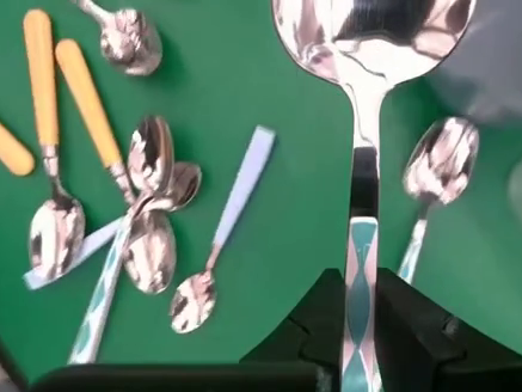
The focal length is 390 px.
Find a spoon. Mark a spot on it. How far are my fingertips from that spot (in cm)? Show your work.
Where the fingertips would meet: at (354, 283), depth ≈ 10.9 cm
Spoon: at (56, 233), depth ≈ 27.5 cm
Forward = object depth - fingertip depth = 27.5 - 10.9 = 16.6 cm
Right of the fingertips ≈ -19.6 cm
Down from the fingertips ≈ -0.7 cm
Straight-line distance = sqrt(forward^2 + right^2 + down^2) = sqrt(16.6^2 + (-19.6)^2 + (-0.7)^2) = 25.7 cm
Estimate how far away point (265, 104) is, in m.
0.27
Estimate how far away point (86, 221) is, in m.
0.29
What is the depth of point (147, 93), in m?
0.28
